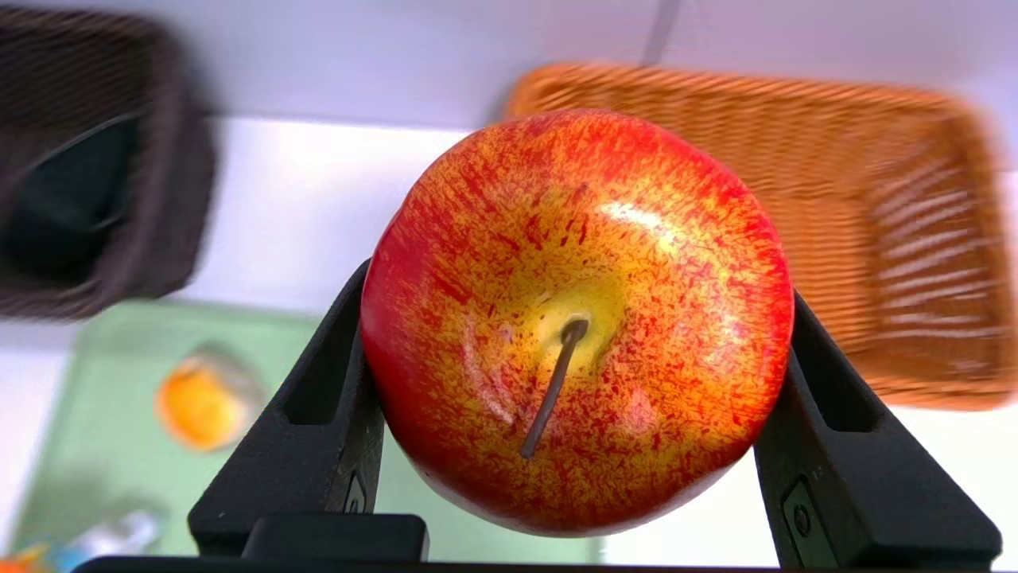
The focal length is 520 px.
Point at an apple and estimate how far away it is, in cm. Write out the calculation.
Pixel: (577, 301)
Opposite edges: (377, 385), (783, 255)
Size in pixels = √((783 − 377)² + (385 − 255)²) = 426 px
Real size ≈ 6.7 cm
Distance from the camera = focal length × real size ÷ size in pixels = 520 × 6.7 ÷ 426 = 8.2 cm
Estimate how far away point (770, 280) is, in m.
0.077
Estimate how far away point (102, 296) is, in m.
0.282
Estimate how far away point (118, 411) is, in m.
0.361
